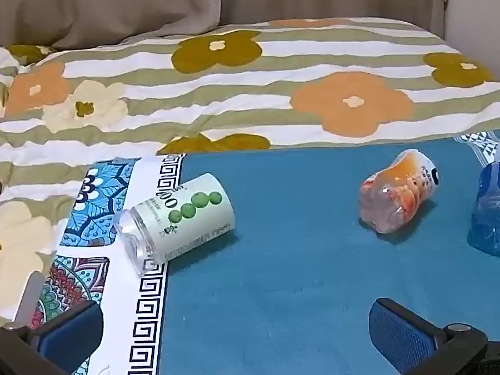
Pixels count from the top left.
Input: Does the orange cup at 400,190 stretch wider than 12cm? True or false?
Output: False
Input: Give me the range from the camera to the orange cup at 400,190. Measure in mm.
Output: 372mm
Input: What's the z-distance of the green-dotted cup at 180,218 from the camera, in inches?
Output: 14.8in
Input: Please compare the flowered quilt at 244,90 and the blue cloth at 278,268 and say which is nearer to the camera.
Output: The blue cloth
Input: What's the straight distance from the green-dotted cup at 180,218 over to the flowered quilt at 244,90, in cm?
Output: 69.6cm
